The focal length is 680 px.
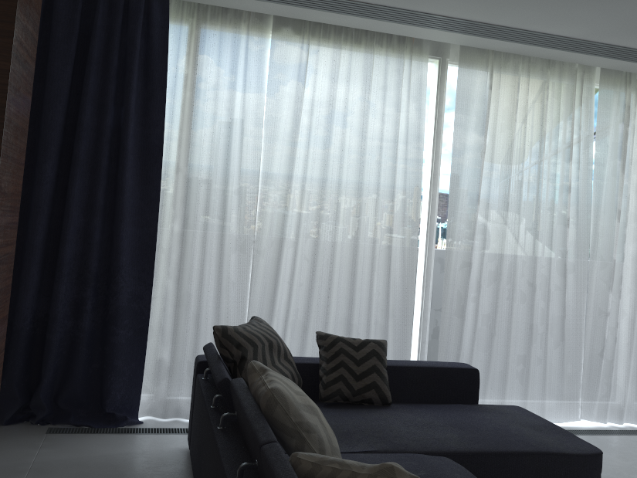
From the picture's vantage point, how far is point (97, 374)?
414 centimetres

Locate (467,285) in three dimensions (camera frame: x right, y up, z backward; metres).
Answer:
(1.00, -0.31, -4.59)

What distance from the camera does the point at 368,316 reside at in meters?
4.52

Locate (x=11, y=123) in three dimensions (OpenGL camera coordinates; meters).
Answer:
(-1.13, 0.42, -2.52)

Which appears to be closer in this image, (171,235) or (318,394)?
(318,394)

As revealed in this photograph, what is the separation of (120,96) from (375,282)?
79.0 inches

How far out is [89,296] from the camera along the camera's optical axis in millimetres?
4050

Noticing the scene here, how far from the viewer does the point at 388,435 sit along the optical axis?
10.4 ft

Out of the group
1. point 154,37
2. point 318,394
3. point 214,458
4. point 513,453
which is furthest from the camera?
point 154,37

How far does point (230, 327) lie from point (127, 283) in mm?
1097

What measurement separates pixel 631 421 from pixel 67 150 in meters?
4.28

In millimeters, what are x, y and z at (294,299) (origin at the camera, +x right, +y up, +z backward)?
(-154, -387, -4454)

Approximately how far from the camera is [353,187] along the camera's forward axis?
14.7ft

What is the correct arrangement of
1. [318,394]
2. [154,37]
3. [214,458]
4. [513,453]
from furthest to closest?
[154,37], [318,394], [513,453], [214,458]

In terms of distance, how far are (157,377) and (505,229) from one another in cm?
247

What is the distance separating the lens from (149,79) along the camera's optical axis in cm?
410

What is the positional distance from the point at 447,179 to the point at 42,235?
2.68 meters

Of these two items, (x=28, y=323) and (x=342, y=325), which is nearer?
(x=28, y=323)

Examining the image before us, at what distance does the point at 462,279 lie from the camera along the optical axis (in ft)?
15.2

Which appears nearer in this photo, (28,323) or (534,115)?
(28,323)

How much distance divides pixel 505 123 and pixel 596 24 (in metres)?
0.99

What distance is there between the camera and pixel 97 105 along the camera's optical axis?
159 inches

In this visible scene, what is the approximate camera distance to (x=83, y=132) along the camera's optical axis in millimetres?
3974
